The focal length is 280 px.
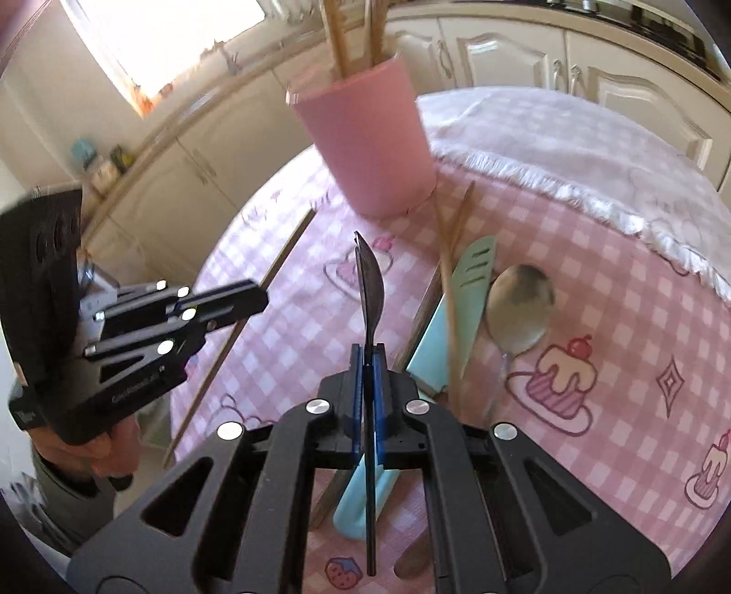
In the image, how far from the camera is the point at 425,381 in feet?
0.45

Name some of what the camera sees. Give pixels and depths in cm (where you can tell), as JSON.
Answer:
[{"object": "teal spatula", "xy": [457, 297], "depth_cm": 15.5}, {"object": "dark spork", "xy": [369, 286]}, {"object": "metal spoon", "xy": [519, 306], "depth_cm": 13.4}]

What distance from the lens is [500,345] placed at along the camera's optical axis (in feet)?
0.44

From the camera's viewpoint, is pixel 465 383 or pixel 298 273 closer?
pixel 465 383

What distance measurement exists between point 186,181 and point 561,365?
3.855ft

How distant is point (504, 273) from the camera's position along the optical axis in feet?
0.47

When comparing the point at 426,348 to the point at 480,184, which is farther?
the point at 480,184

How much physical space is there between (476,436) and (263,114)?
1.12 meters

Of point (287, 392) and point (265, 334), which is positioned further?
point (265, 334)

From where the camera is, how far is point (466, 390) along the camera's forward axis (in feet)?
0.43

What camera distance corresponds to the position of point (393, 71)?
12.9 centimetres

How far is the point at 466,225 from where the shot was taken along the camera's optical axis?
181 mm

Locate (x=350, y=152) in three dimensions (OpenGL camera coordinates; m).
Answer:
(-0.011, 0.082, -0.165)

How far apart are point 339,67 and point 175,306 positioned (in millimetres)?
198

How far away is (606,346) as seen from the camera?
10.9 centimetres

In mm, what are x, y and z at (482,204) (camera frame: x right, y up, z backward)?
(81, 55, -185)

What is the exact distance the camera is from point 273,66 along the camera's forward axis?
2.463 feet

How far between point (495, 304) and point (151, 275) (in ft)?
4.45
